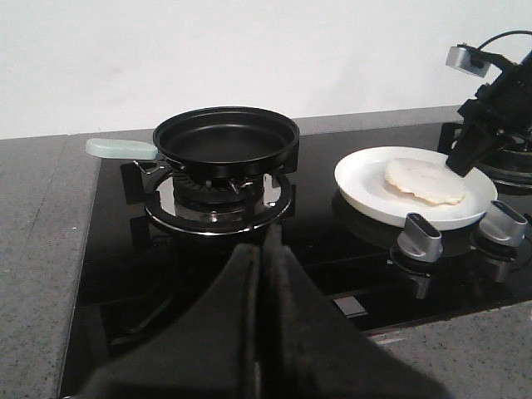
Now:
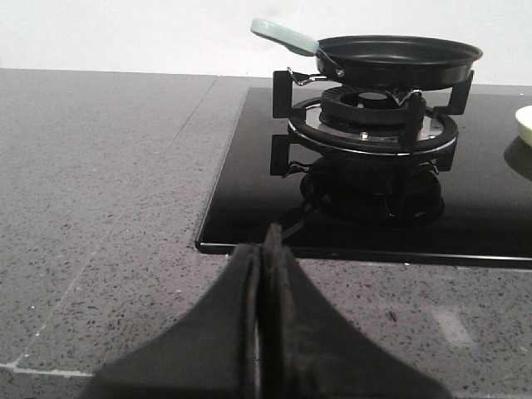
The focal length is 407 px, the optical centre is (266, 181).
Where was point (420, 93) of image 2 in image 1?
[252, 185]
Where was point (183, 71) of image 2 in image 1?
[26, 134]
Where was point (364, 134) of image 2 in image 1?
[213, 213]
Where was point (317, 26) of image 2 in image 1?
[163, 79]
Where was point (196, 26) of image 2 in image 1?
[34, 89]
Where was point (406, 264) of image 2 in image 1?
hidden
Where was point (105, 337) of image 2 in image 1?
out of view
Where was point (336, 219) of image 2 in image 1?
hidden
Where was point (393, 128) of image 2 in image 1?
[238, 204]
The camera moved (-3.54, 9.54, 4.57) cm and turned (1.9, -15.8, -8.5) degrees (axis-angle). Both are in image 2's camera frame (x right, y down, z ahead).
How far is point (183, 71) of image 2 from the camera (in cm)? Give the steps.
Match in image 1: (26, 134)
Lens distortion: small
Without the rotation = (26, 134) rotated by (-1.9, 15.8, 8.5) degrees = (167, 129)
Shift in y = 129 - 71 = 58 px
Pixels from centre = 129 - 181 = -52 px
Depth = (focal length * move down - pixels from centre * move ahead) / shift = (407 * 9.54 - (-52) * 4.57) / 58 = (3882.78 - (-237.64)) / 58 = 4120.42 / 58 = 71.0 cm
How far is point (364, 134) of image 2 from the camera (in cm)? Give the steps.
Match in image 1: (213, 213)
Lens distortion: small
Without the rotation = (213, 213) rotated by (-1.9, 15.8, 8.5) degrees = (320, 227)
Shift in y = 227 - 134 = 93 px
Pixels from centre = 227 - 181 = 46 px
Depth = (focal length * move down - pixels from centre * move ahead) / shift = (407 * 9.54 - 46 * 4.57) / 93 = (3882.78 - 210.22) / 93 = 3672.56 / 93 = 39.5 cm
